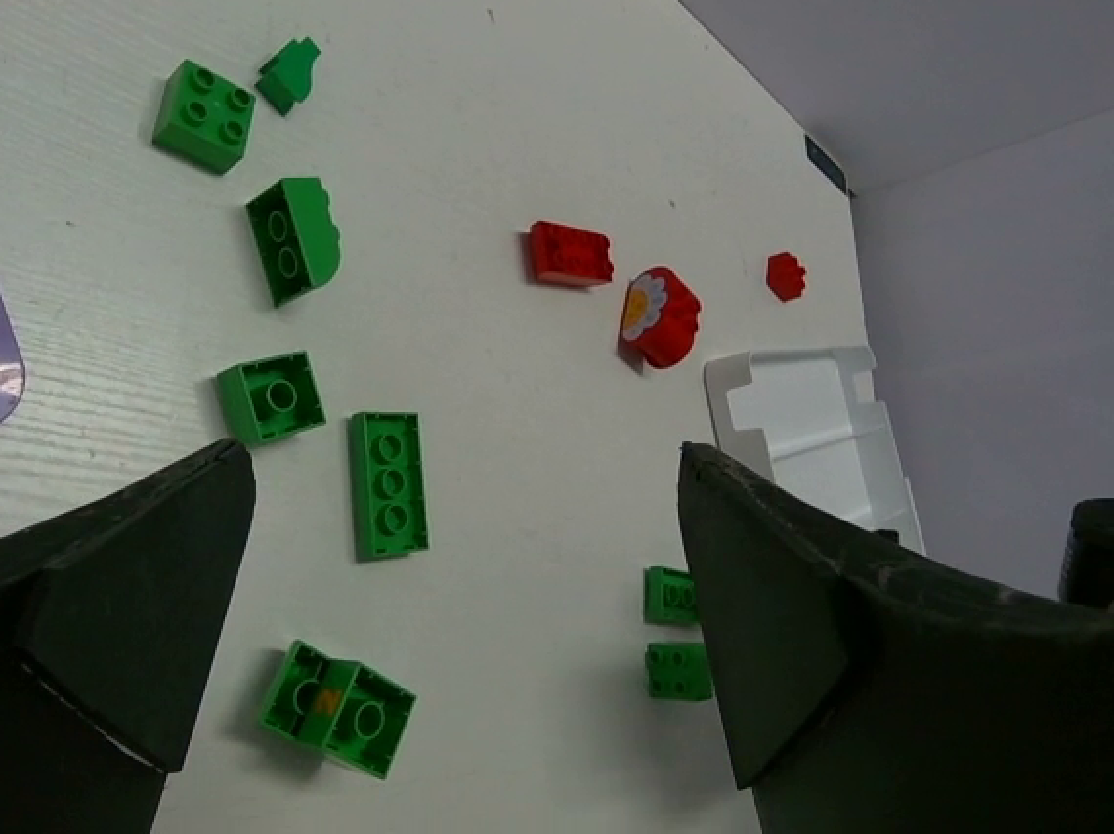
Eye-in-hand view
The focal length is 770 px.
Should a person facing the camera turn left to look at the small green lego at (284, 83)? No.
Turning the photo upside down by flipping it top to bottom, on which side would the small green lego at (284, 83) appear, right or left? Left.
